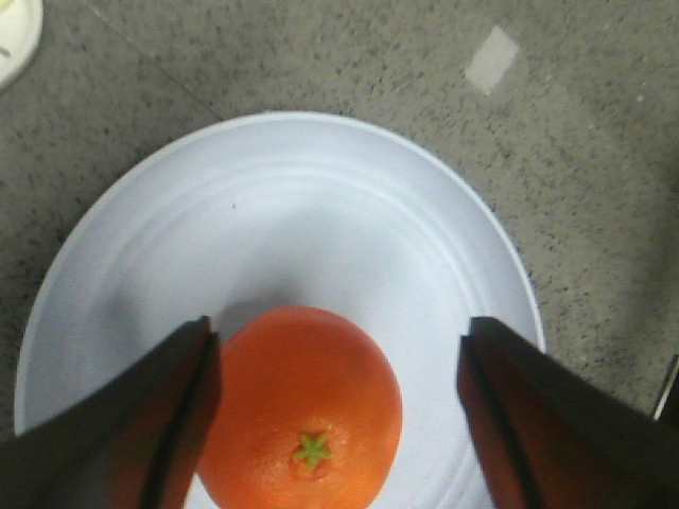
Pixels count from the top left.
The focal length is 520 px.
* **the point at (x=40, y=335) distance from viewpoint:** 16.6 centimeters
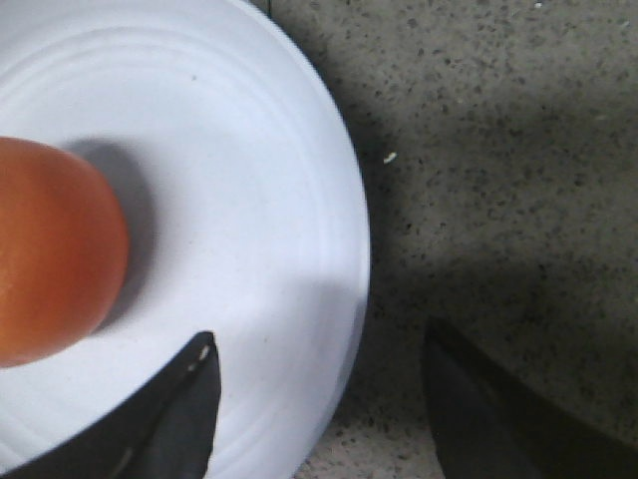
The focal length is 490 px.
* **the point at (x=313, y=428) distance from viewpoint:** 15.0 centimeters
